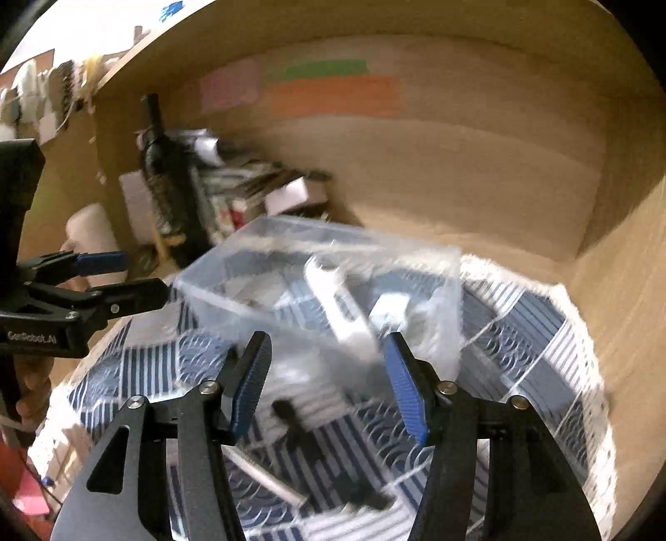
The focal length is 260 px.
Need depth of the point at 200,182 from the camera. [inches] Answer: about 13.3 in
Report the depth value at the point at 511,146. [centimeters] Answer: about 24.2 cm
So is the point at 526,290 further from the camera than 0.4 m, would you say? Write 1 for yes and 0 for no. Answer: 0
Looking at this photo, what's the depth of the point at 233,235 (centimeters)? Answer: about 29.4 cm
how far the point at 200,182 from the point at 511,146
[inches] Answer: about 17.5 in
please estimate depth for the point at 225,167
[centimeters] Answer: about 34.4 cm
